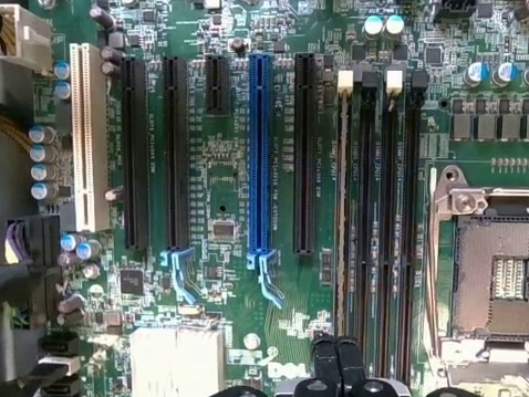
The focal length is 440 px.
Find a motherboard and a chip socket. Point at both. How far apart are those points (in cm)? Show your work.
Motherboard: at (288, 152), depth ≈ 20.5 cm
Chip socket: at (511, 259), depth ≈ 20.0 cm
Difference in the image plane ≈ 11.5 cm
Depth difference = 20.5 - 20.0 = 0.5 cm
Distance = sqrt(difference in the image plane^2 + depth difference^2) = sqrt(11.5^2 + 0.5^2) = 11.5 cm
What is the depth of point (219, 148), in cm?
20.8
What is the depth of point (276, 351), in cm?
21.6
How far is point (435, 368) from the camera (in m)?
0.207
